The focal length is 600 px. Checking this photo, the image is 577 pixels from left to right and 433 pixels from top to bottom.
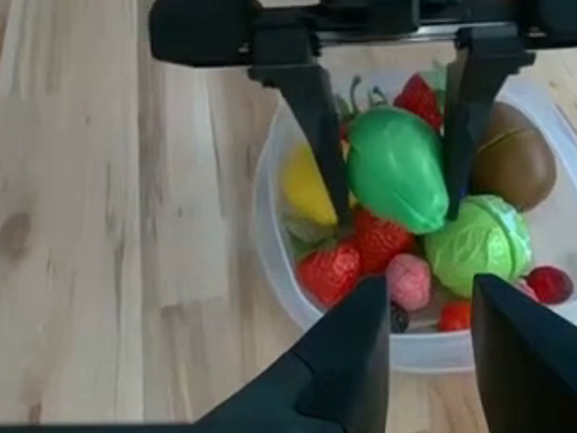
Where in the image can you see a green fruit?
(399, 170)

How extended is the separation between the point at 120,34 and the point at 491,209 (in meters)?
0.29

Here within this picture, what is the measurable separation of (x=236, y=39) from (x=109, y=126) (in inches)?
7.02

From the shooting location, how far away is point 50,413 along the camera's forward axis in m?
0.29

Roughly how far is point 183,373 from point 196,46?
152 millimetres

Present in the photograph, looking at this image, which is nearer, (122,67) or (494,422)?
(494,422)

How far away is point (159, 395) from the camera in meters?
0.29

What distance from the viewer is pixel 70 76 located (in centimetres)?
41.4

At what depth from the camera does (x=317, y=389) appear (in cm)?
6.6

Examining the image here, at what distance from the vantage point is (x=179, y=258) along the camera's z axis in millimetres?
331

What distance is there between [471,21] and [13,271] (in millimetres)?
258

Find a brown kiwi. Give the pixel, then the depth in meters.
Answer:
(517, 157), 0.293 meters

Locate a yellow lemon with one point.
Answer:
[310,187]

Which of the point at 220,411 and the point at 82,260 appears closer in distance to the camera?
the point at 220,411

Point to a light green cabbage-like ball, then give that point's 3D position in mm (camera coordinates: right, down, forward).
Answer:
[482,240], at (93, 12, 279)

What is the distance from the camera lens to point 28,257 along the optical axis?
13.23 inches

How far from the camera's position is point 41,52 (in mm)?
430

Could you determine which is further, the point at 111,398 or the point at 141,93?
the point at 141,93

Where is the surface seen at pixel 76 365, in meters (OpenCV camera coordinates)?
(-0.098, 0.070, 0.300)

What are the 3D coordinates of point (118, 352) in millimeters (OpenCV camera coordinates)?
(-79, 65, 303)

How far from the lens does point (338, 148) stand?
0.26 m
